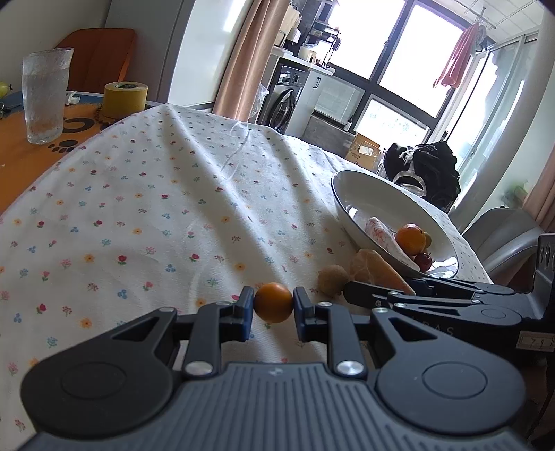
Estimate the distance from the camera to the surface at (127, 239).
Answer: 17.8 centimeters
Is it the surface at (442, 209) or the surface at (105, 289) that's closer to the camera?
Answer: the surface at (105, 289)
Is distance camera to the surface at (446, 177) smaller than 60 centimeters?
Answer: no
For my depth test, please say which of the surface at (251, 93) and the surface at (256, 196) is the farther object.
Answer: the surface at (251, 93)
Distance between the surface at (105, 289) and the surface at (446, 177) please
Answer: 135.1 centimeters
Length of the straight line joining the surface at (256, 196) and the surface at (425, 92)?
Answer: 277.5 centimeters
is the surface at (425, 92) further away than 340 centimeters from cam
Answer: no
